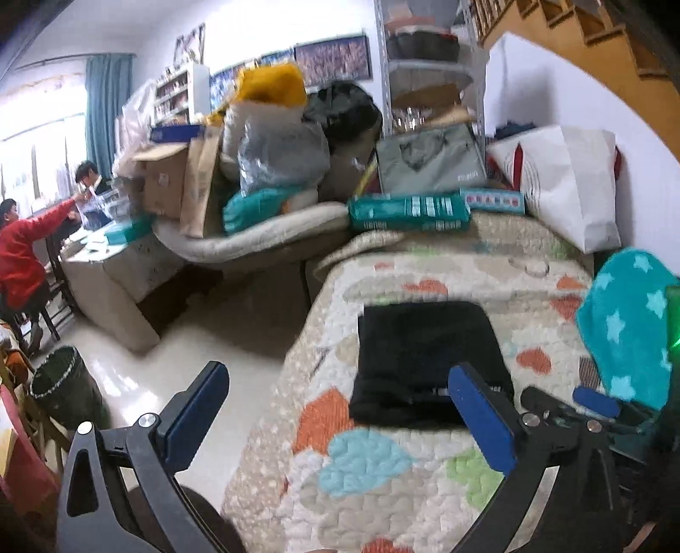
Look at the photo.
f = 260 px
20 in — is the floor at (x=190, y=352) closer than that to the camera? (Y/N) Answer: N
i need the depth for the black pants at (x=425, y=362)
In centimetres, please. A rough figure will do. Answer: Measured from the camera, the black pants at (x=425, y=362) is 27 cm away.
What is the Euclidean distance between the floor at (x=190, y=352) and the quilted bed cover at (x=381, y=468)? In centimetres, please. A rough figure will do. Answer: The straight-line distance between the floor at (x=190, y=352) and the quilted bed cover at (x=381, y=468) is 93 cm.
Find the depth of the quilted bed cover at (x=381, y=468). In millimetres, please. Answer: Relative to the camera, the quilted bed cover at (x=381, y=468) sits at a depth of 221 mm.
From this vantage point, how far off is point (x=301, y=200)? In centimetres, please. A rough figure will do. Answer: The distance from the camera to point (x=301, y=200) is 79 cm.
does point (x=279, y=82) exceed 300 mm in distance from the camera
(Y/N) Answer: Y
